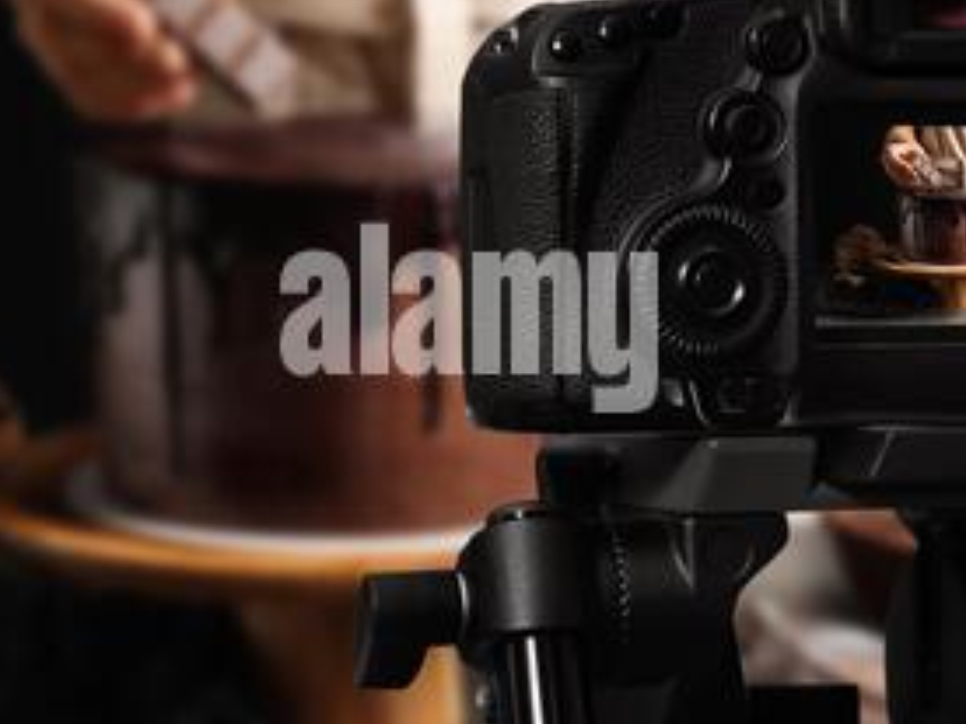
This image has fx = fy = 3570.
I'd like the distance from the camera to point (x=659, y=634).
Answer: 0.729 m.
distance from camera to the dslr camera seen at (x=855, y=180)?
Answer: 0.719 m.
So how far is the chocolate cake seen at (x=232, y=323) from the chocolate piece in hand seen at (x=229, y=43)?
Answer: 0.101 m.
Find the distance between the dslr camera seen at (x=855, y=180) and the wooden cake stand seen at (x=239, y=578).
Answer: 0.565 m.
How much farther than point (x=631, y=386) is the chocolate cake seen at (x=232, y=323) from the camera?
Answer: 0.559 m.
Point (x=474, y=470) or point (x=586, y=592): which one is nearer the camera?
Answer: Point (x=586, y=592).
At what distance from the camera does the chocolate piece in hand seen at (x=229, y=43) appear?
Answer: 1.252 m.
So how far away from us is the wooden cake stand seen at (x=239, y=578) in this picture?
Answer: 1.250 m.
